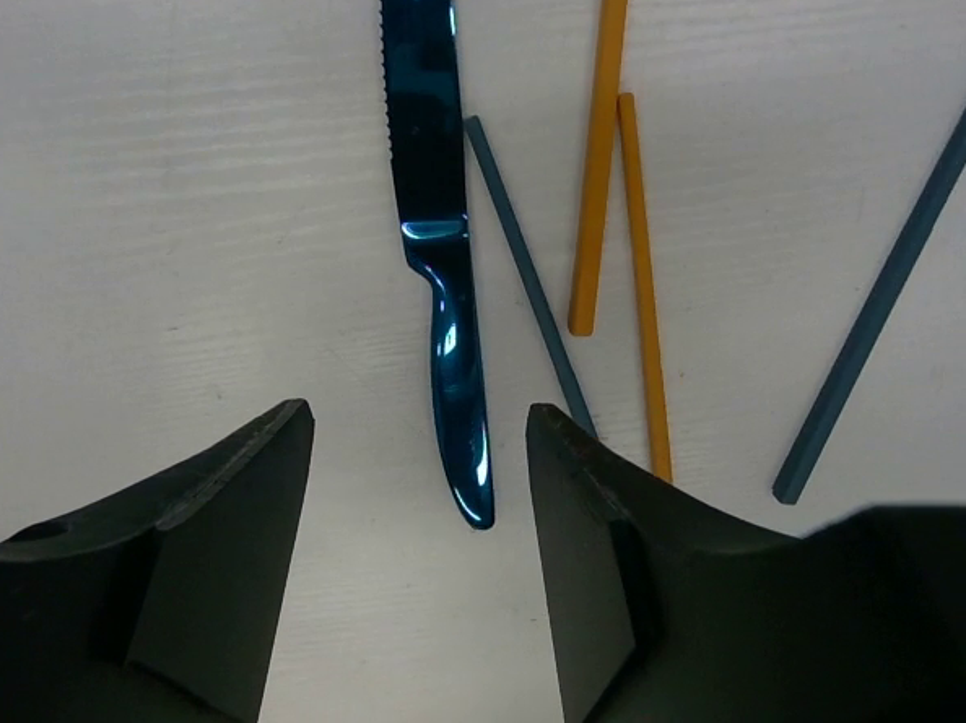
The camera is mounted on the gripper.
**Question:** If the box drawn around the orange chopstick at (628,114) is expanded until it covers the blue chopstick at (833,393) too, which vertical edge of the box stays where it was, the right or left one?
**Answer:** Left

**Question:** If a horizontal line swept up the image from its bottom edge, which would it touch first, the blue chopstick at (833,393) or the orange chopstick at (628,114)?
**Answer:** The blue chopstick

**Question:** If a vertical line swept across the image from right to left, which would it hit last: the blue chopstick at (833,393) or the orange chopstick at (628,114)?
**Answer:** The orange chopstick

